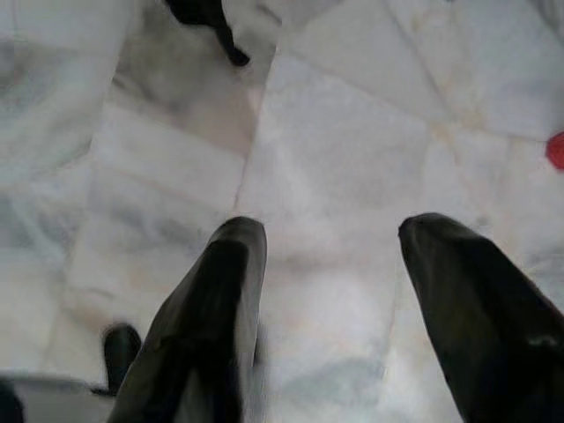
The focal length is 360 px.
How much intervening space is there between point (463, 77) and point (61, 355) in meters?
0.911

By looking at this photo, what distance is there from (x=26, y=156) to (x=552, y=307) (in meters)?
0.830

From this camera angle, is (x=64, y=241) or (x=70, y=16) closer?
(x=64, y=241)

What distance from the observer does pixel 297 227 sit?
0.651 metres

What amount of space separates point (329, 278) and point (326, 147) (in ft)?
0.793

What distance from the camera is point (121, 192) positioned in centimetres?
66.1

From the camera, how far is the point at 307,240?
647mm

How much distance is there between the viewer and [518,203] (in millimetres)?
653

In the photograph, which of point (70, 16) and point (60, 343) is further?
point (70, 16)

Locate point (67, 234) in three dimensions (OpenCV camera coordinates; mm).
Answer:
(-394, 52, 656)

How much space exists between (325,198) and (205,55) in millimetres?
370

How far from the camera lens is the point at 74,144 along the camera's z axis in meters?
0.683

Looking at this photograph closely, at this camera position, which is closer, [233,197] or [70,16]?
[233,197]

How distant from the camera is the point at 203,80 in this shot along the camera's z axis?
0.695m

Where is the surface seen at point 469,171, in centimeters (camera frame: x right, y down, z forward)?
(35.2, -6.6, 66.4)

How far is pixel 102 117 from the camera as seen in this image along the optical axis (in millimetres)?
692

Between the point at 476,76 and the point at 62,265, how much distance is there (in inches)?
34.06

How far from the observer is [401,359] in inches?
24.20

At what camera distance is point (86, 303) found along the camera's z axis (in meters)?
0.639

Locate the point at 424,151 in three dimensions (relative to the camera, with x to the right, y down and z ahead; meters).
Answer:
(0.271, -0.104, 0.671)

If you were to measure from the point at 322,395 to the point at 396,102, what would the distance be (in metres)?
0.554
